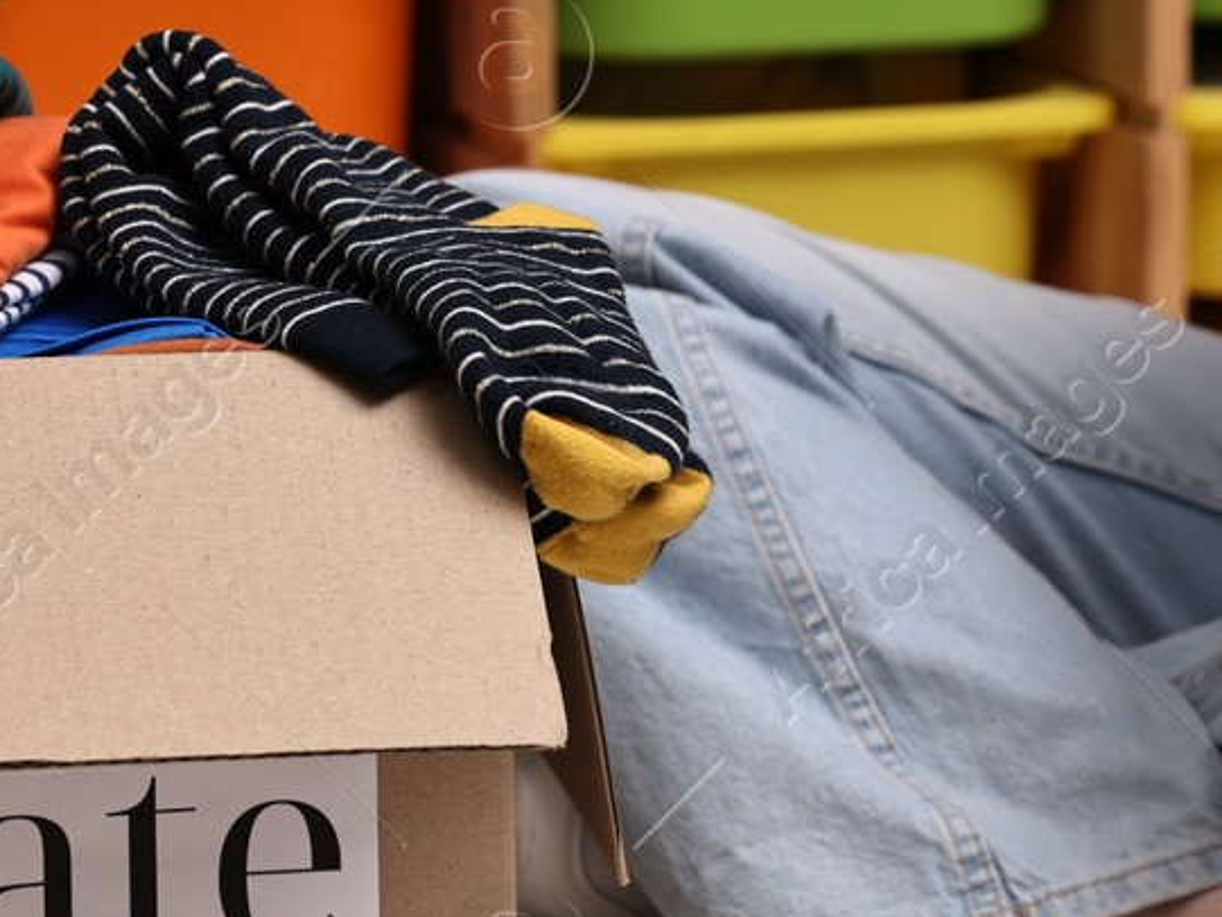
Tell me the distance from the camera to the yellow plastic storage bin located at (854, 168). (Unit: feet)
9.1 ft
